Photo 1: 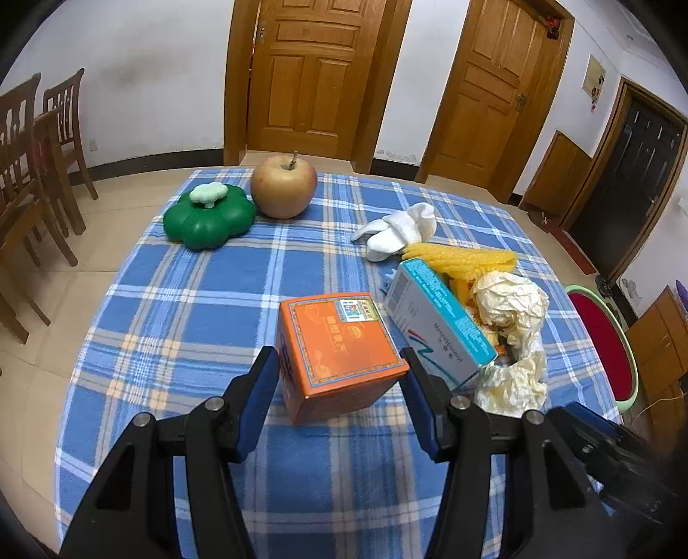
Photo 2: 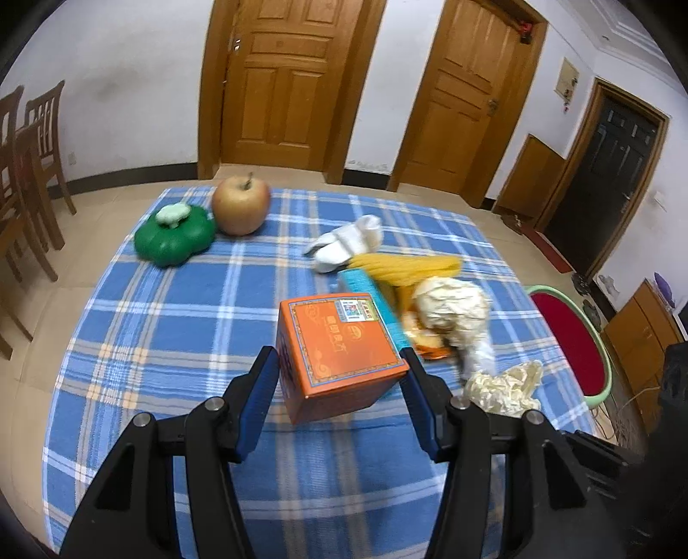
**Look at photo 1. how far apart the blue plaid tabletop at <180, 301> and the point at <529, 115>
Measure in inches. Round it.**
Straight line: 98 in.

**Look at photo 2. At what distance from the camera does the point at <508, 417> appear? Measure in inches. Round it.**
Around 3 in.

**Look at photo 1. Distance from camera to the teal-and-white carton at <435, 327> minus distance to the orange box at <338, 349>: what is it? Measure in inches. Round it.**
Roughly 2 in farther from the camera.

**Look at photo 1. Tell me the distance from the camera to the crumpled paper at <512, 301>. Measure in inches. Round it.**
Looks like 6 in.

